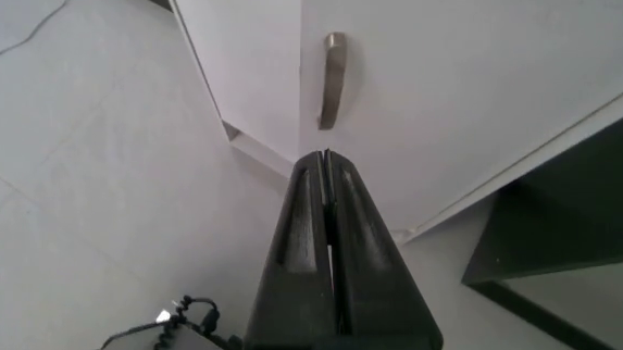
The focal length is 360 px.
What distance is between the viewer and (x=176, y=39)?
1.087 m

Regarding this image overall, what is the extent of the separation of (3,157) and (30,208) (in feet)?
0.617

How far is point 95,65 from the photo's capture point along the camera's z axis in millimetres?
1060

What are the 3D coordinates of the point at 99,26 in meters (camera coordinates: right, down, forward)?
(-0.675, -0.472, 1.109)

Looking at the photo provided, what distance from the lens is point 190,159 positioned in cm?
93.8

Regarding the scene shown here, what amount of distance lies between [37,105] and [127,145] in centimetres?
32.7

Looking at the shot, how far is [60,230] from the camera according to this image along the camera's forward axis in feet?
2.894

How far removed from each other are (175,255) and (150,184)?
0.669 ft

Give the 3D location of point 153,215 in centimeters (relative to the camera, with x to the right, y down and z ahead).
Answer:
(-40.2, 10.4, 88.7)

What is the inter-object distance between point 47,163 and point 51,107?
0.183 meters

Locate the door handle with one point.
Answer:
(331, 80)

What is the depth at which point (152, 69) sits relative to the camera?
3.448ft

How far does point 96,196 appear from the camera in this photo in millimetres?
907

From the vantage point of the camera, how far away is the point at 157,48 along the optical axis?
1.069 m

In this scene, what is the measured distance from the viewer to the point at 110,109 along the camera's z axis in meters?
1.001
